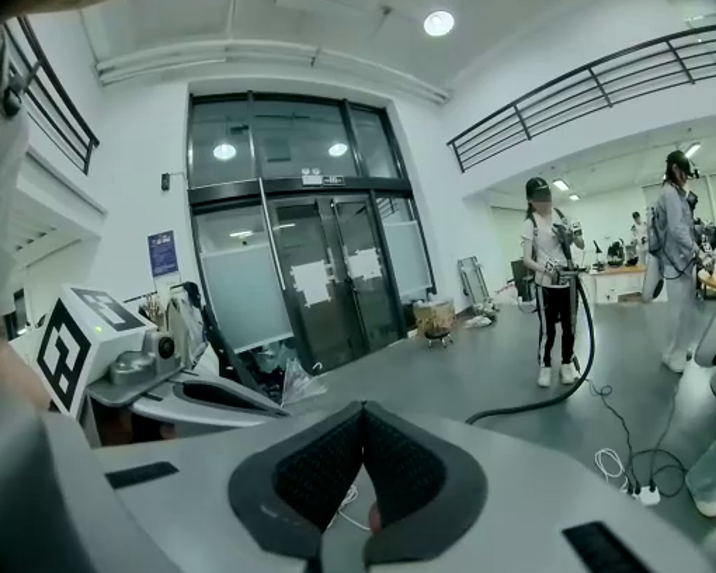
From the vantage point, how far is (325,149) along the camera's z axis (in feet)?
10.217

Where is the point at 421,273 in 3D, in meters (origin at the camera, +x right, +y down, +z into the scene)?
(1.112, -0.237, 3.618)

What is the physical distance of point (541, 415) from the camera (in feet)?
3.370

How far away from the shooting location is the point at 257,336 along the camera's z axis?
2.457 metres

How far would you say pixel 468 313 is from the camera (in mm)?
3554

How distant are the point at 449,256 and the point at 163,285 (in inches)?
156.08

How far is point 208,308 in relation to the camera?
1839 mm

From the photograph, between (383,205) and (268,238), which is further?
(383,205)

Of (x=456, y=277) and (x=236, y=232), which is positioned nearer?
(x=236, y=232)

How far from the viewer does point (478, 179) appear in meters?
3.564

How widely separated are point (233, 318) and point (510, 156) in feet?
16.371

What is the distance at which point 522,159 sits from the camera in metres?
2.785

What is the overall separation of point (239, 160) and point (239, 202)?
2.328 feet

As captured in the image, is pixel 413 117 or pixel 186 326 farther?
pixel 413 117

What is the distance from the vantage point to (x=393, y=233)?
3417mm

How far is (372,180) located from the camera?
322.1 centimetres

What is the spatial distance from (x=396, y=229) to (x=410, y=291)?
105.5 cm

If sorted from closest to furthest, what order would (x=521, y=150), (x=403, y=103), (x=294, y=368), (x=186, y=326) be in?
(x=186, y=326) < (x=294, y=368) < (x=521, y=150) < (x=403, y=103)

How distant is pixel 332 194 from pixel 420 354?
2538 mm

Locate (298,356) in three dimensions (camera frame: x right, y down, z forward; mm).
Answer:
(-791, 914, 2673)

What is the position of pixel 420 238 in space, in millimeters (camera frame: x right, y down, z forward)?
(1105, -867, 3659)

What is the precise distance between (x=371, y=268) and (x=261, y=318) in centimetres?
167.9

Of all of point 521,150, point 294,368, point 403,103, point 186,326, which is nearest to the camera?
point 186,326
